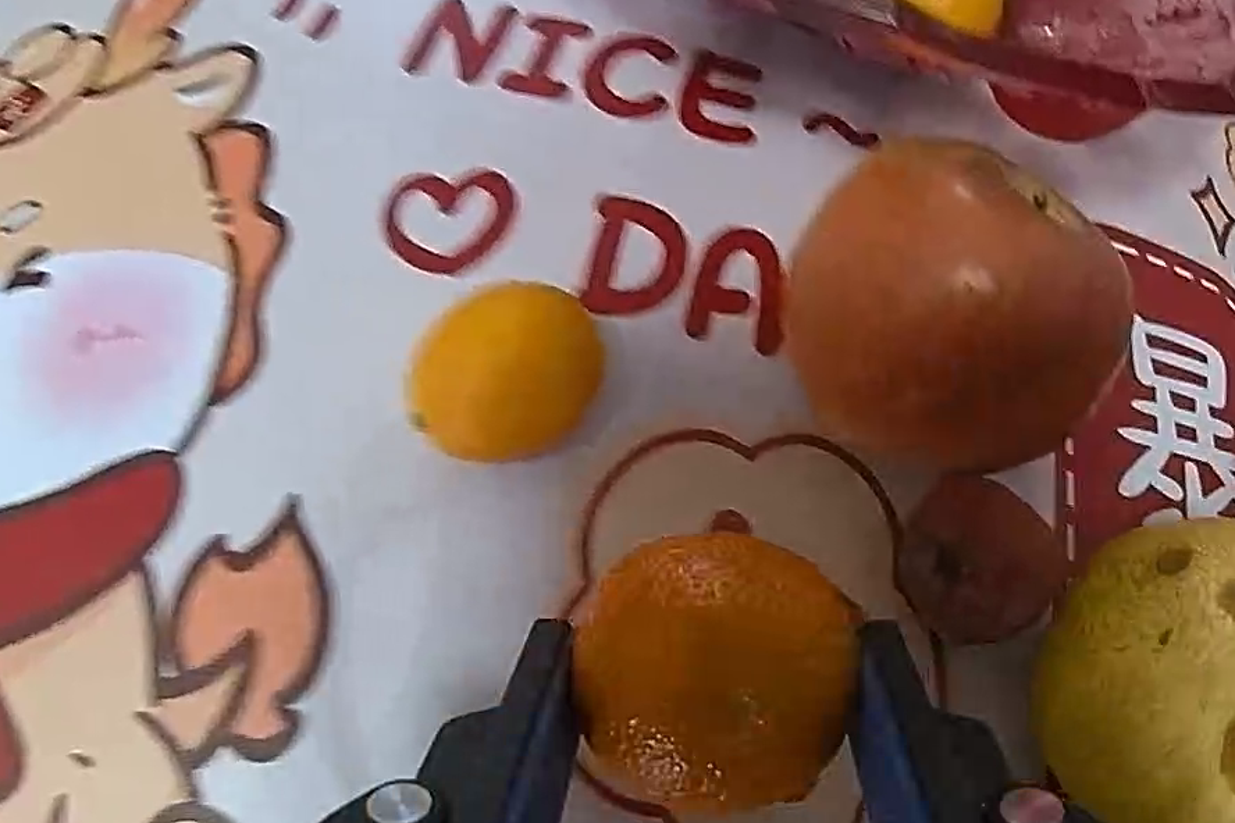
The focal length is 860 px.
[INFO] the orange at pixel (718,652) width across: 3.6 centimeters
